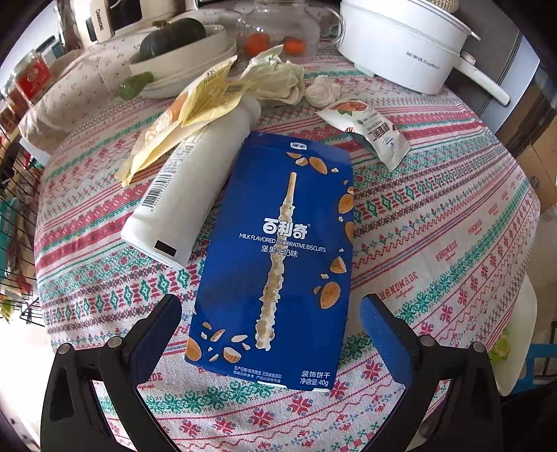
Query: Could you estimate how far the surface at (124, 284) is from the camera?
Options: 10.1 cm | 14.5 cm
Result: 14.5 cm
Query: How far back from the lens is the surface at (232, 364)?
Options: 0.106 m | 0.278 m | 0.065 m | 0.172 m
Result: 0.106 m
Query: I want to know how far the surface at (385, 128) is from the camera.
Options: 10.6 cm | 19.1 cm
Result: 19.1 cm
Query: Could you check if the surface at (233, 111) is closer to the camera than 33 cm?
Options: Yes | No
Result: Yes
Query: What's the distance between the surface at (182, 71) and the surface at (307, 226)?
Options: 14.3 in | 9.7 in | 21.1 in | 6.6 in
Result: 9.7 in
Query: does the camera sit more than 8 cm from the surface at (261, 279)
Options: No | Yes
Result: Yes
